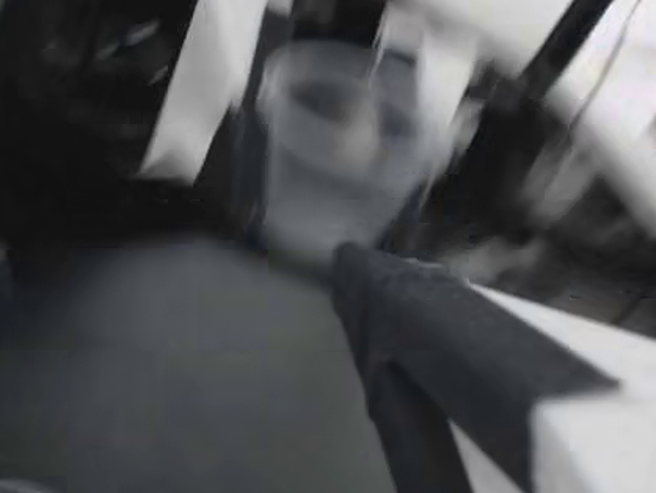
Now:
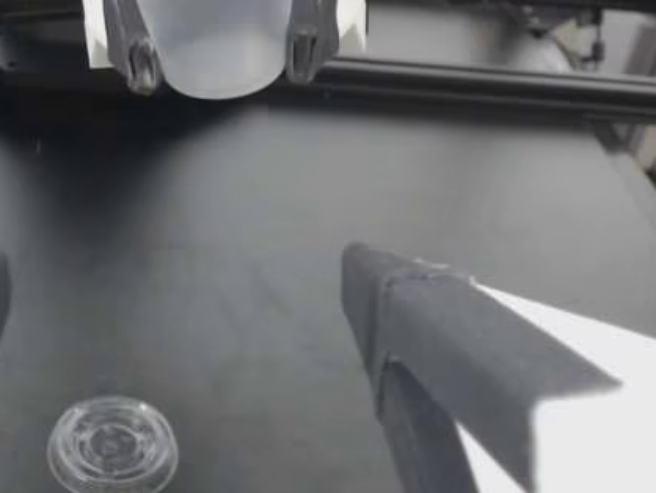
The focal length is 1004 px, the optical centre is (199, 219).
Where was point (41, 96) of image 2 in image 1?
[8, 156]
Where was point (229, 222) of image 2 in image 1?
[161, 339]
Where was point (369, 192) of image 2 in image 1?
[294, 350]
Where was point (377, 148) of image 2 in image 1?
[308, 309]
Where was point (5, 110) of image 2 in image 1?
out of view
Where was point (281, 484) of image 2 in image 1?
out of view
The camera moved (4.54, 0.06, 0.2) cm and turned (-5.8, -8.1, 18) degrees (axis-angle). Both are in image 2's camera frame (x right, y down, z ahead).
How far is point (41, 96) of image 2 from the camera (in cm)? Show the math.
In image 1: (8, 156)
Lens distortion: small
Without the rotation = (8, 156) rotated by (5.8, 8.1, -18) degrees = (123, 96)
Parallax in x = 123 - 41 = 82 px
Pixels from centre = 123 - 199 = -76 px
Depth = (focal length * move right - pixels from centre * move ahead) / parallax = (1004 * 4.54 - (-76) * 0.2) / 82 = (4558.16 - (-15.2)) / 82 = 4573.36 / 82 = 55.8 cm
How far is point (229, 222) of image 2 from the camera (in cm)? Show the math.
In image 1: (161, 339)
Lens distortion: small
Without the rotation = (161, 339) rotated by (5.8, 8.1, -18) degrees = (324, 222)
Parallax in x = 324 - 229 = 95 px
Pixels from centre = 324 - 199 = 125 px
Depth = (focal length * move right - pixels from centre * move ahead) / parallax = (1004 * 4.54 - 125 * 0.2) / 95 = (4558.16 - 25) / 95 = 4533.16 / 95 = 47.7 cm
